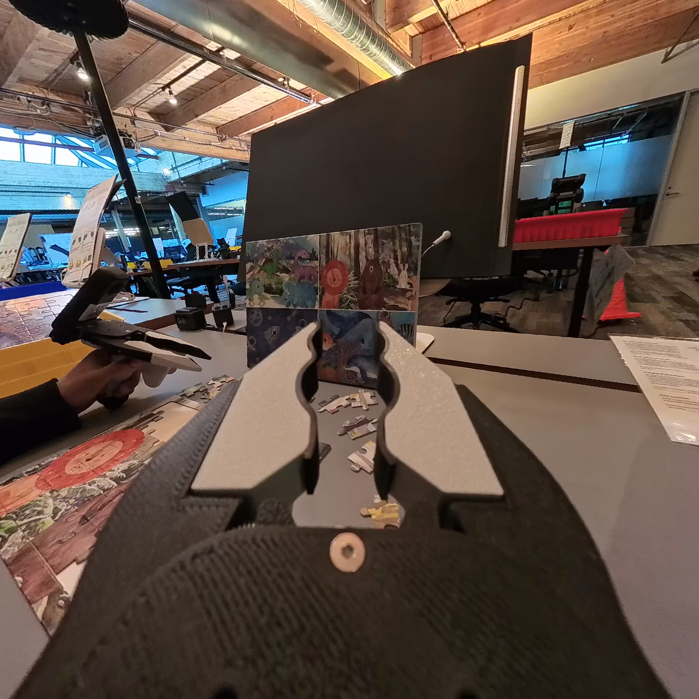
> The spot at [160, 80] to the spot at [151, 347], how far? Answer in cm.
624.9
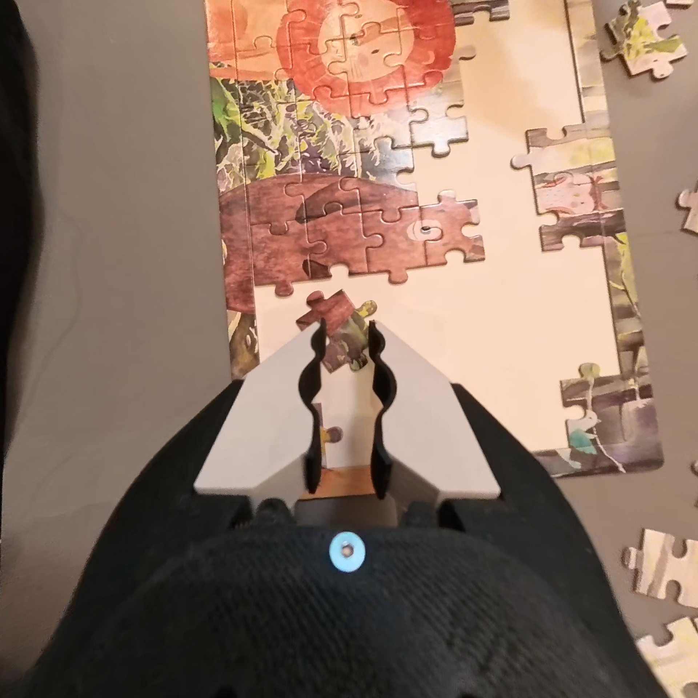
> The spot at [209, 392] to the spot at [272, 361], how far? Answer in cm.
7.7
